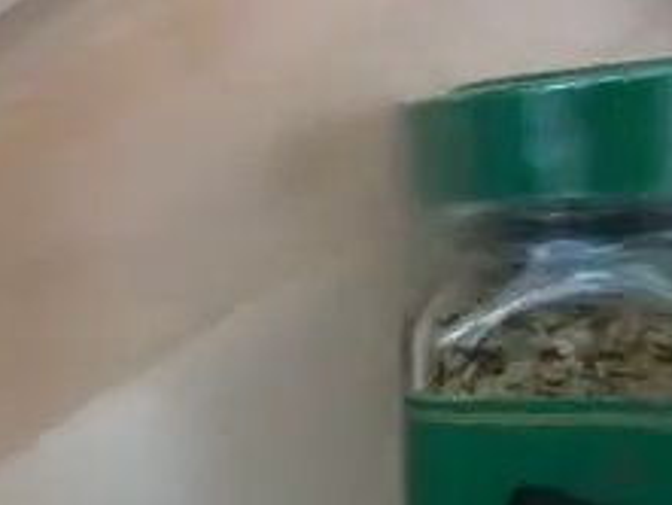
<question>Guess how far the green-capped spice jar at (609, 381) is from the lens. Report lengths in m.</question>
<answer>0.102 metres</answer>
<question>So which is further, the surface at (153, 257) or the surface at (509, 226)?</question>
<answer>the surface at (153, 257)</answer>
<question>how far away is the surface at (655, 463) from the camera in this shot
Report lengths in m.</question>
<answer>0.103 metres</answer>
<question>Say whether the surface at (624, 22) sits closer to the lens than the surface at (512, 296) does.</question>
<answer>nope</answer>
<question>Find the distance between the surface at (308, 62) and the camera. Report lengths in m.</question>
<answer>0.132 metres</answer>
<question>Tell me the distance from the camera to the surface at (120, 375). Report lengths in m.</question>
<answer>0.127 metres</answer>
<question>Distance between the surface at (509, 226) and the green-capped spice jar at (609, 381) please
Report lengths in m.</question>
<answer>0.018 metres</answer>
